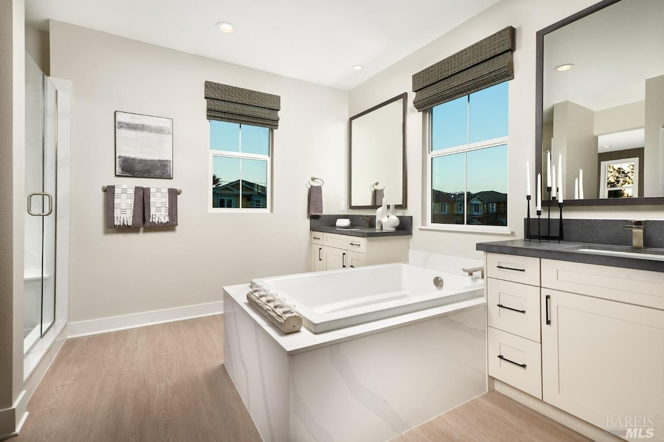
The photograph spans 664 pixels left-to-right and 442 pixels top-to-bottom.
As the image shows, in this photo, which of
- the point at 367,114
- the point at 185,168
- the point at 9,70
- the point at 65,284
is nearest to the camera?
the point at 9,70

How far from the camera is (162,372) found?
2.15 m

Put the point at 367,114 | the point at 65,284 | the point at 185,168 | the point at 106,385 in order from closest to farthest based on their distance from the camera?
1. the point at 106,385
2. the point at 65,284
3. the point at 185,168
4. the point at 367,114

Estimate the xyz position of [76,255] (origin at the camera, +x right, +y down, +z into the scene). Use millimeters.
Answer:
(-2174, 289, 2764)

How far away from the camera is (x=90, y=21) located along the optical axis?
2.68 metres

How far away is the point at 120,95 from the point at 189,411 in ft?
8.83

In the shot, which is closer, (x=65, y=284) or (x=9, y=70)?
(x=9, y=70)

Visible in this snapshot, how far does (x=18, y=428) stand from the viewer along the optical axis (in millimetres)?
1568

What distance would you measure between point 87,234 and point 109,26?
1.79 m

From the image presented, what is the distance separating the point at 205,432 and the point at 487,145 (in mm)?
2649

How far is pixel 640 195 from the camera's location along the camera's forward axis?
1740 millimetres

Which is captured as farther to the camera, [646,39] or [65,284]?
[65,284]

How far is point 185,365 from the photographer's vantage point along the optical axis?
2248 mm

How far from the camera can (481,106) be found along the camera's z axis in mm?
2639

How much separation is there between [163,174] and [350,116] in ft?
7.46

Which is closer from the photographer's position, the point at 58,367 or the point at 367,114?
the point at 58,367

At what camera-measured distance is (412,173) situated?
10.5 feet

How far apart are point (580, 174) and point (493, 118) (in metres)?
0.81

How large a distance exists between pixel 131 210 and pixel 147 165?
436mm

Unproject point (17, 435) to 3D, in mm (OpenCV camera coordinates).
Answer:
(-1488, 1013, 1537)

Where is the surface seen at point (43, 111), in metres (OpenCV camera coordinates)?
(-2.11, -0.80, 2.38)

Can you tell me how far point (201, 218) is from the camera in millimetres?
3307

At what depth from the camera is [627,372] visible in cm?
138
